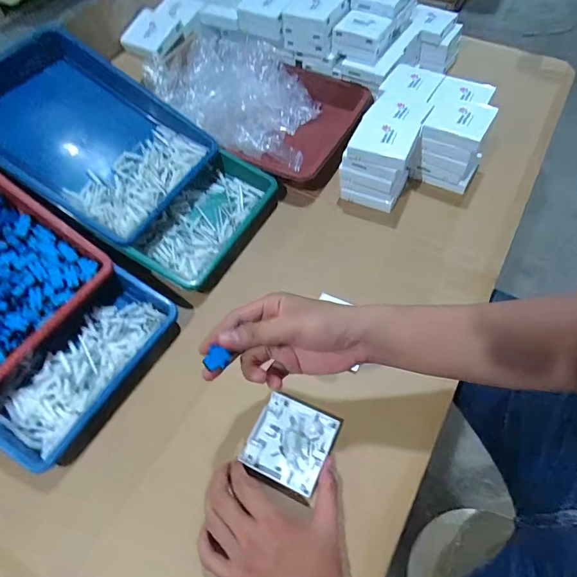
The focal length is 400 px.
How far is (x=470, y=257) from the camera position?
1.970ft

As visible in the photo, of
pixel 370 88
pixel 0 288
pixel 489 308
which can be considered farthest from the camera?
pixel 370 88

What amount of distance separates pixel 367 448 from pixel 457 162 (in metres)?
0.436

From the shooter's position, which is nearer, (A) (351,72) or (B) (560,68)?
(A) (351,72)

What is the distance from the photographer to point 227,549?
0.387 meters

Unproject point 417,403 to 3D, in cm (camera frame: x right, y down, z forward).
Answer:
(15.3, 13.6, 47.8)

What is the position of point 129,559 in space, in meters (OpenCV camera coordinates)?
(-0.170, 0.290, 0.433)

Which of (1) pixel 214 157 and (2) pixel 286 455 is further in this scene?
(1) pixel 214 157

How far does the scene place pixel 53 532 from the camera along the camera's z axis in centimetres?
43.1

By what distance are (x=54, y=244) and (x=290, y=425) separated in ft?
1.244

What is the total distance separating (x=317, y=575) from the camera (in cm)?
35.1

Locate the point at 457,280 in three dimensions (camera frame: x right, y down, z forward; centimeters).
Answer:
(24.9, -1.2, 59.3)

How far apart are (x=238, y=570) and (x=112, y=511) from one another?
0.170 meters

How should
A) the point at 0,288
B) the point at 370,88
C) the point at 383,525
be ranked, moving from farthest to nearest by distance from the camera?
1. the point at 370,88
2. the point at 0,288
3. the point at 383,525

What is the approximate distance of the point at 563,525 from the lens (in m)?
0.370

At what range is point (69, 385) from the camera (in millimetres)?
491

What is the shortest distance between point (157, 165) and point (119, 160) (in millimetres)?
53

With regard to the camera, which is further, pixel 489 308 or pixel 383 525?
pixel 383 525

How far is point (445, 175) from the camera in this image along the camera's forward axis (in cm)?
63.8

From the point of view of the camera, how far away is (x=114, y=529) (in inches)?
17.54

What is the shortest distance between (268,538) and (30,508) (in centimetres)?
27.2

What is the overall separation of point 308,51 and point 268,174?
25.9 cm

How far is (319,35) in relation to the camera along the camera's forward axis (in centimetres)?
68.6
